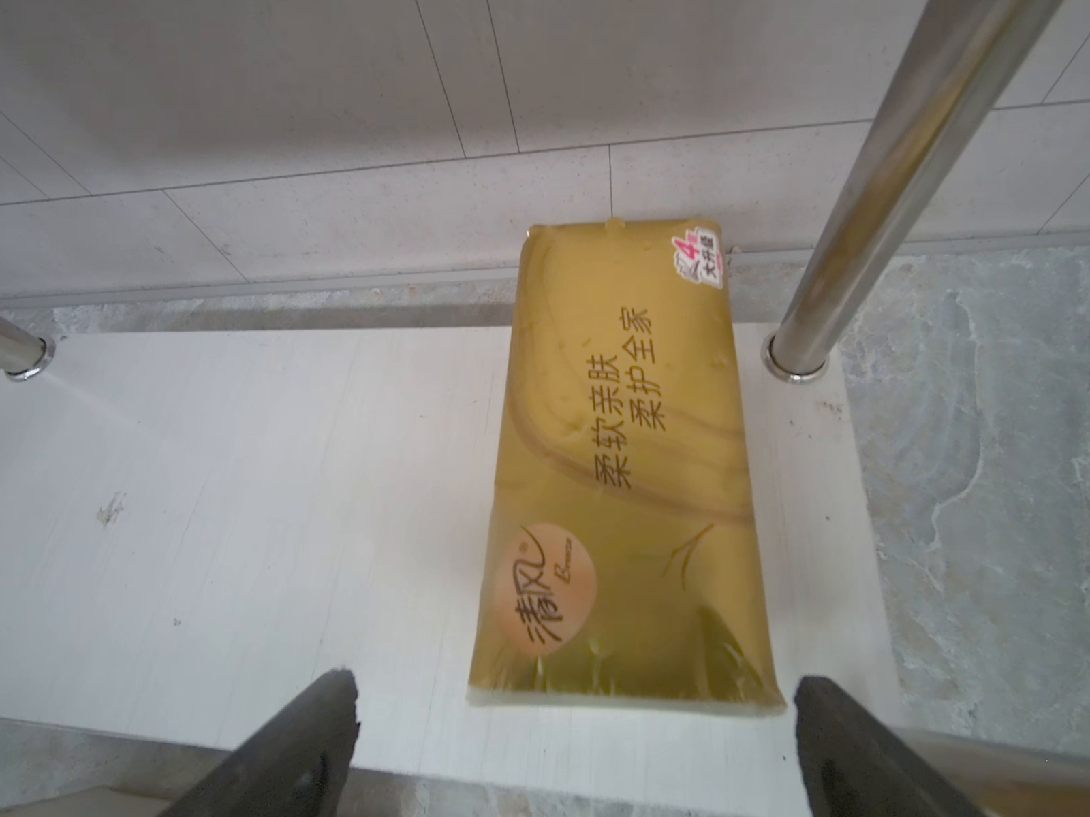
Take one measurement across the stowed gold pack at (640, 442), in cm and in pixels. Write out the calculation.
True size ≈ 14.4 cm
Edges: (626, 697), (654, 221)
Size in pixels = √((654 - 626)² + (697 - 221)²) = 477 px
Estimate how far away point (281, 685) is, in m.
0.20
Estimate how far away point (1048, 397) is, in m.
0.27
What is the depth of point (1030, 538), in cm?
24.1
